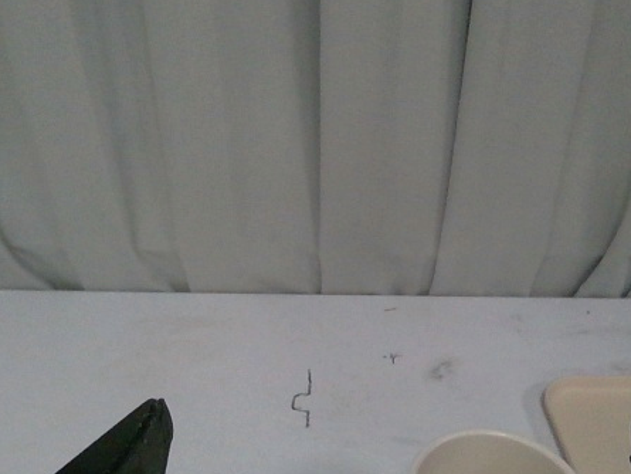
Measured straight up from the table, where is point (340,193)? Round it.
Its height is 13 cm.
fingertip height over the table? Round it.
The tips are 26 cm up.
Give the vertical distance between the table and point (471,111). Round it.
It's 21 cm up.
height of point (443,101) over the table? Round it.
It's 22 cm up.
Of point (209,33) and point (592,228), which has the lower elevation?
It's point (592,228).
